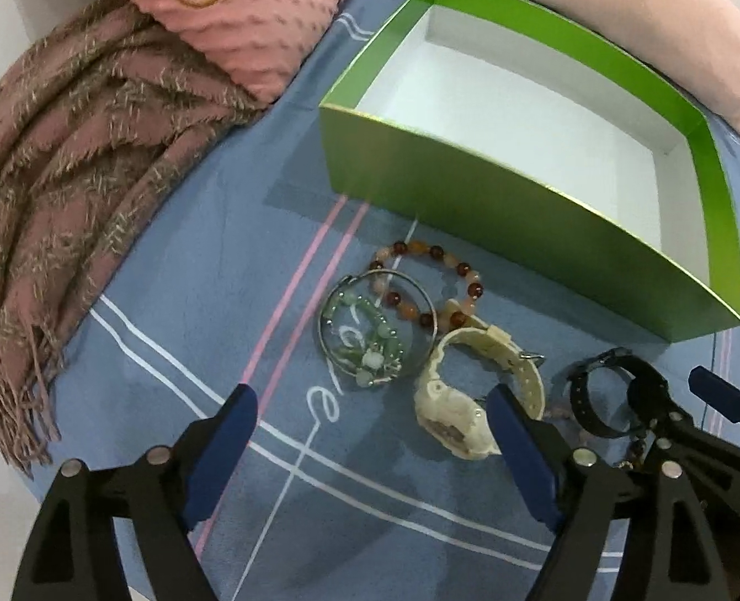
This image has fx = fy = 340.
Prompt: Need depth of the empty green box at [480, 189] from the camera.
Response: Maybe 15.1 centimeters.

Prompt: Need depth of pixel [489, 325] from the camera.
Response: Maybe 17.2 centimeters.

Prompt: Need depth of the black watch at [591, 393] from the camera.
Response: Maybe 17.2 centimeters.

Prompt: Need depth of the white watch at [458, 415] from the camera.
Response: Maybe 14.1 centimeters.

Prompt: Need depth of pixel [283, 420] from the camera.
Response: Maybe 16.2 centimeters.

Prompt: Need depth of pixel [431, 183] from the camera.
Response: Maybe 16.2 centimeters.

